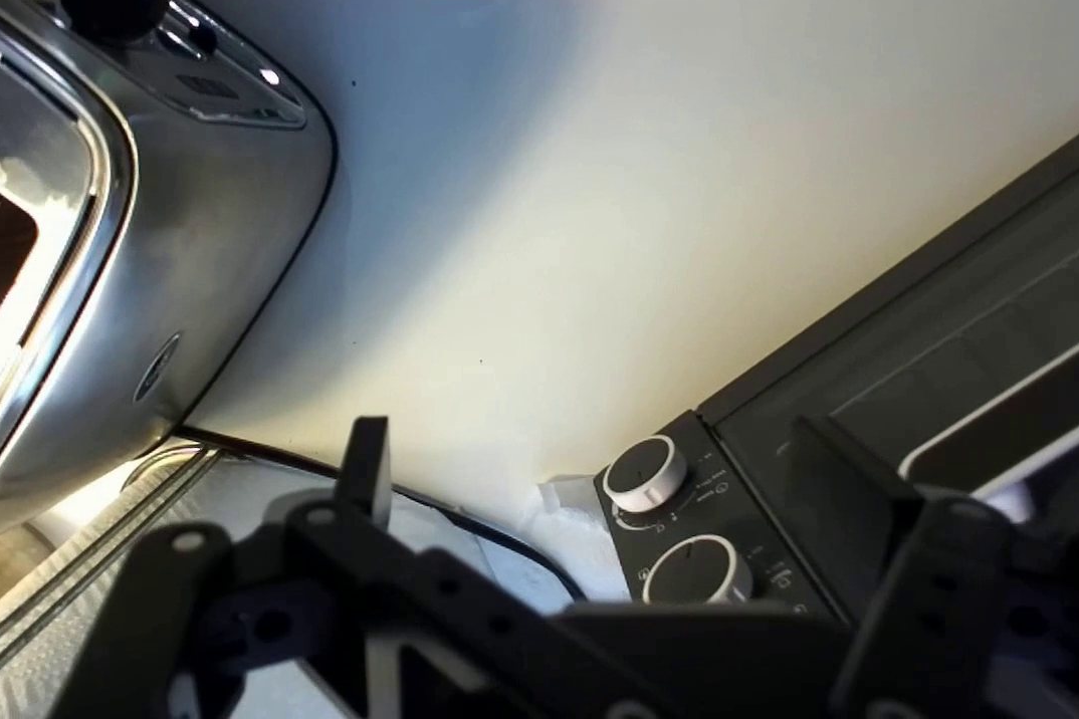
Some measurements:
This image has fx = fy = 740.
A grasp on the top knob at pixel x=645, y=474 requires a jaw opening of about 39 millimetres.
Seen from the camera, the top knob at pixel x=645, y=474 lies at a depth of 356 millimetres.
